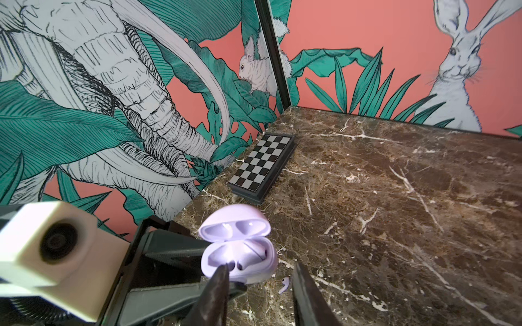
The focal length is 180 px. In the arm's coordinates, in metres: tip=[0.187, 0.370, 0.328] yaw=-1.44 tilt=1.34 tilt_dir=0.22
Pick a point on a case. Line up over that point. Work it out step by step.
Case: at (240, 248)
Where the gripper would land: below the image
Gap right in the image: about -0.015 m
Gap up in the image: about 0.017 m
Image right, in the arm's axes = (cos(yaw), sin(yaw)) = (cos(-1.44), sin(-1.44)) = (0.130, -0.991)
Image up, in the arm's axes = (-sin(yaw), cos(yaw)) = (0.991, 0.130)
Move = gap right * image right + gap up * image up = -0.015 * (0.130, -0.991) + 0.017 * (0.991, 0.130) = (0.015, 0.017) m
Target = tip + move = (0.187, 0.370) + (0.015, 0.017) = (0.202, 0.387) m
Distance to move = sqrt(0.015^2 + 0.017^2) = 0.023 m
Lined up already (within 0.02 m)? 0.023 >= 0.02, so no
